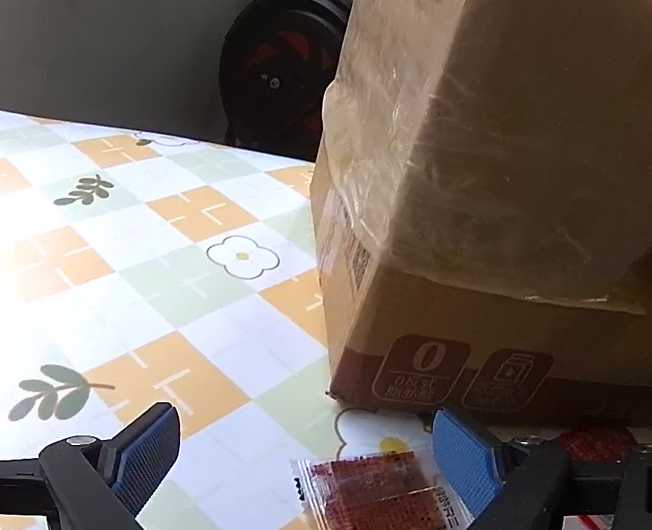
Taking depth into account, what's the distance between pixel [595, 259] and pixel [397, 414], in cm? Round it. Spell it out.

Twelve centimetres

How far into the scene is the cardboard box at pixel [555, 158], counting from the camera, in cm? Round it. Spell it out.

Seventeen centimetres

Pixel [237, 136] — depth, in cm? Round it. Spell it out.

One hundred thirty-eight centimetres

